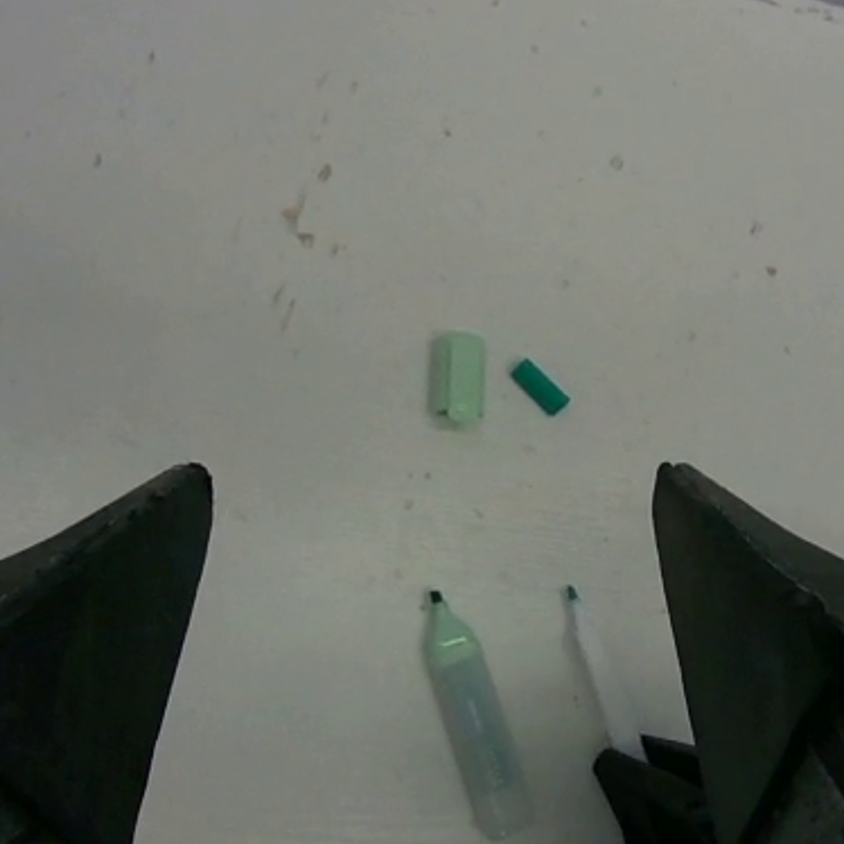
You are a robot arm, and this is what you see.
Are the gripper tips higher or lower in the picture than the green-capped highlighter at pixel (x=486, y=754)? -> Higher.
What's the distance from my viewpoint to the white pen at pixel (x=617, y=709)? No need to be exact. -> 40 cm.
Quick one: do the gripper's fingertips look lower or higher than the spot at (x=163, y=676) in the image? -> Higher.
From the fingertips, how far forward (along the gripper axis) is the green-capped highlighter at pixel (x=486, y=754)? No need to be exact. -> 3 cm.
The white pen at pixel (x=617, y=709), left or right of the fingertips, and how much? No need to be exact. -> Right 7 cm.
